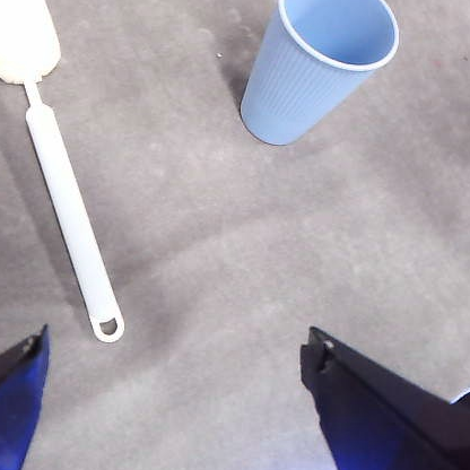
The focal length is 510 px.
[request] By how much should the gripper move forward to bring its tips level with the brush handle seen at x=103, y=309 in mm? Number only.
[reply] 170
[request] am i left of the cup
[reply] Yes.
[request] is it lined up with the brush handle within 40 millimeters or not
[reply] No.
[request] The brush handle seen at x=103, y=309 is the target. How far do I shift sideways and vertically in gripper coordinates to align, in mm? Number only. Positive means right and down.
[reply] [-47, 79]
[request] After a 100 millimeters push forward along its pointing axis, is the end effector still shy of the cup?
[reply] Yes.
